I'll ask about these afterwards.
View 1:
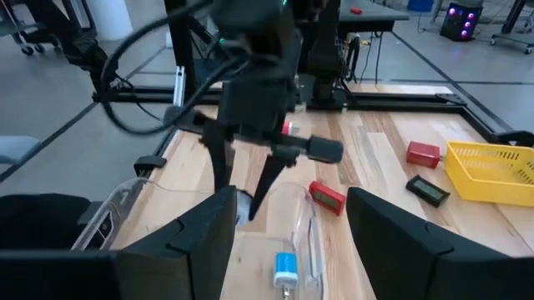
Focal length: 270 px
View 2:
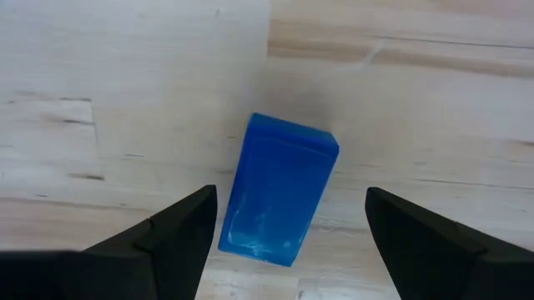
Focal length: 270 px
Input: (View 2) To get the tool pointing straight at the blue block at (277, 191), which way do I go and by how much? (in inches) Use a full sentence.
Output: The end effector points straight at the blue block at (277, 191) after shifting 0.2 inches left and 0.1 inches up.
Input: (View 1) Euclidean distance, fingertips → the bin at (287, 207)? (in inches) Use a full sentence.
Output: The bin at (287, 207) lies roughly 14.3 inches from the fingertips.
